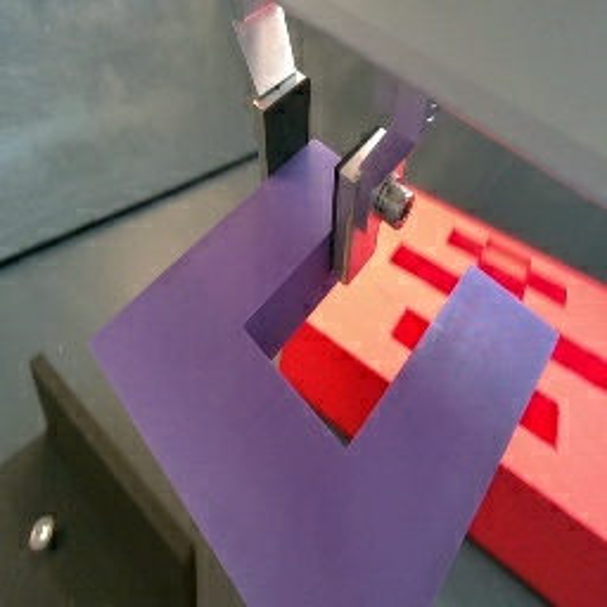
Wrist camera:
the spot at [333, 304] vs the spot at [347, 77] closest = spot at [333, 304]
further back: the spot at [302, 579] or the spot at [60, 110] = spot at [60, 110]
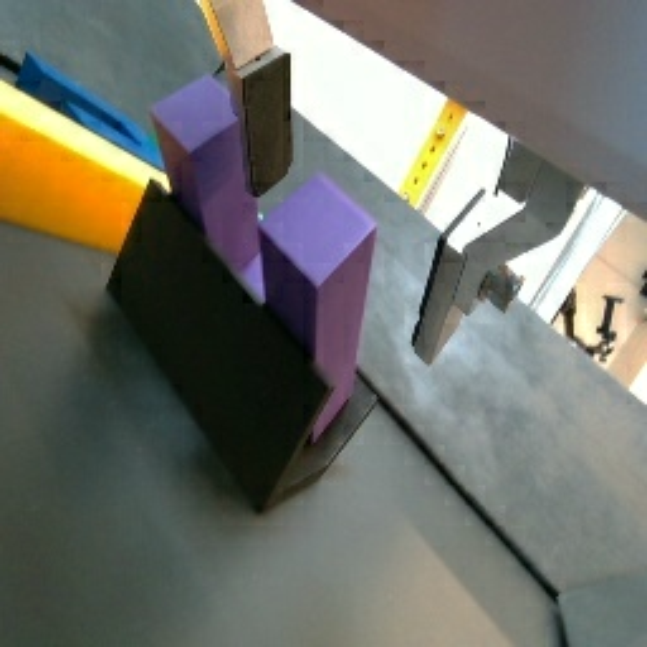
the spot at [77, 387] vs the spot at [567, 205] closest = spot at [567, 205]
further back: the spot at [524, 317] or the spot at [501, 529] = spot at [524, 317]
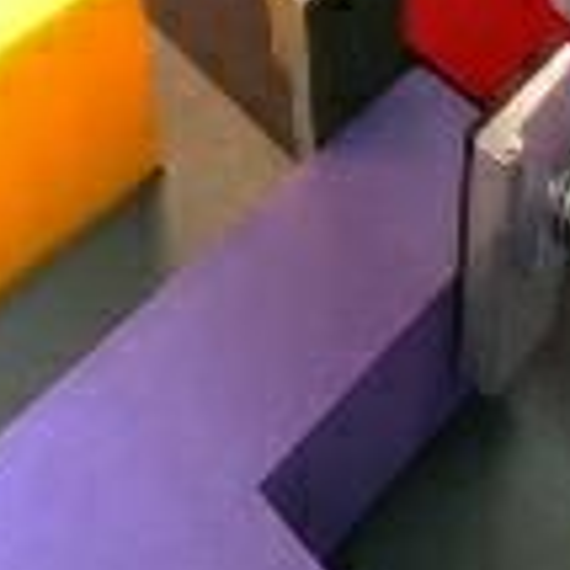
the spot at [290, 492] vs the spot at [535, 23] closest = spot at [290, 492]
further back: the spot at [247, 130] or the spot at [482, 423] = spot at [247, 130]
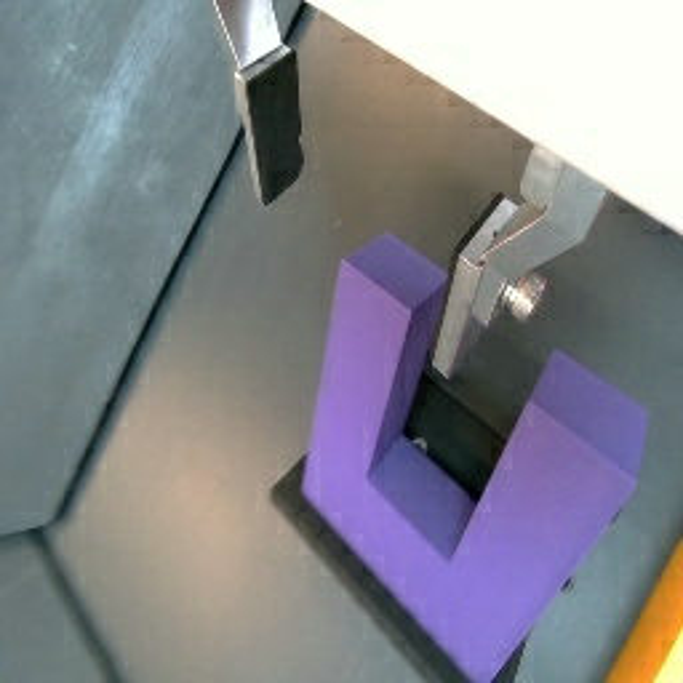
the spot at [92, 180] vs the spot at [553, 222] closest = spot at [553, 222]
further back: the spot at [462, 158] or the spot at [348, 577] = spot at [462, 158]
